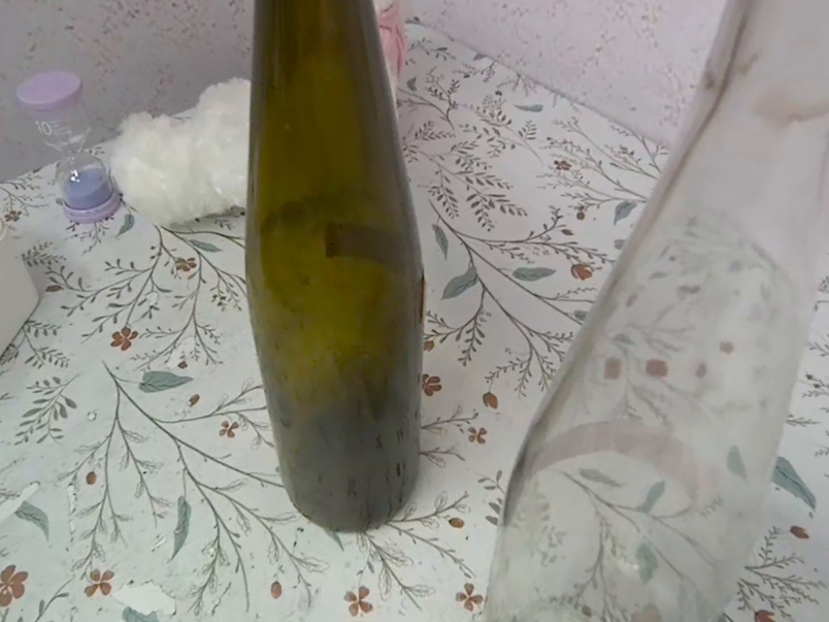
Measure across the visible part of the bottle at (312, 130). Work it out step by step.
Real span: about 4.9 cm
Endpoints: (250, 134), (394, 125)
Span in the image = sqrt((394 - 250)^2 + (134 - 125)^2) = 144 px
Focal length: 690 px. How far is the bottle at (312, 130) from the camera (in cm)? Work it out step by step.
Distance = focal length * real span / span in the image = 690 * 4.9 / 144 = 23.5 cm
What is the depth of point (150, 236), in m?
0.547
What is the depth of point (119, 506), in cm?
38.8
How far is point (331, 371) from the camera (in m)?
0.288
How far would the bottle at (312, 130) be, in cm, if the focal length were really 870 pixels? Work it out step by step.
Distance = focal length * real span / span in the image = 870 * 4.9 / 144 = 29.6 cm
